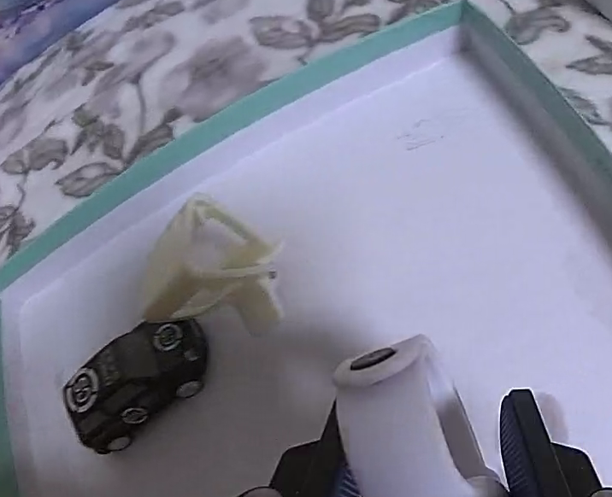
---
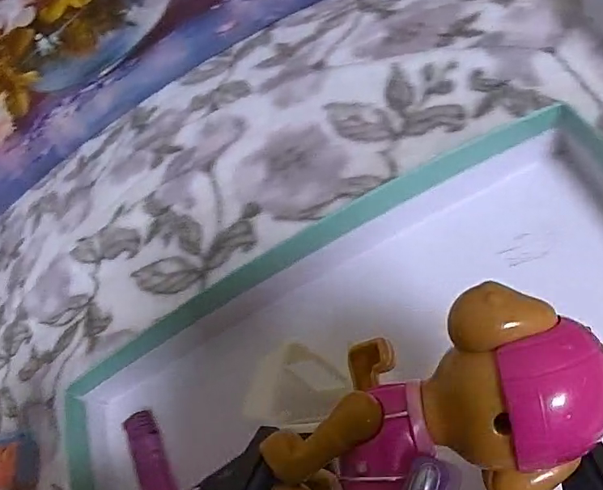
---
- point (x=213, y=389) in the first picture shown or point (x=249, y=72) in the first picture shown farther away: point (x=249, y=72) in the first picture shown
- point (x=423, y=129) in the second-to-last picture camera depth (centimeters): 21.9
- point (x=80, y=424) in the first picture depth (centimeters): 19.0
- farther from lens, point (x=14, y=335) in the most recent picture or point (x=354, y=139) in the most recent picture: point (x=14, y=335) in the most recent picture
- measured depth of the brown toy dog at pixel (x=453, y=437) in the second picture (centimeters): 9.0
